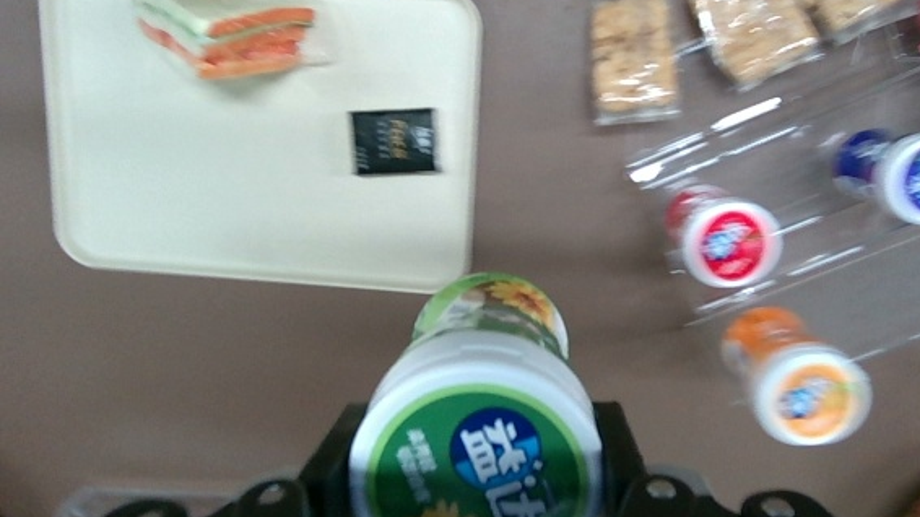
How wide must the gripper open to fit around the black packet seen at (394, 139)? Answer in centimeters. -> about 7.0 centimeters
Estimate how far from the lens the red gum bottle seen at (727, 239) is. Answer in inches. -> about 15.1 inches
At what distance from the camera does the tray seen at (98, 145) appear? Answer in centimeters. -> about 56.1 centimeters
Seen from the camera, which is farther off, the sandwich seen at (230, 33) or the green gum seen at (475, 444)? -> the sandwich
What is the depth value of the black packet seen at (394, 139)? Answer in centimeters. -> about 52.2 centimeters
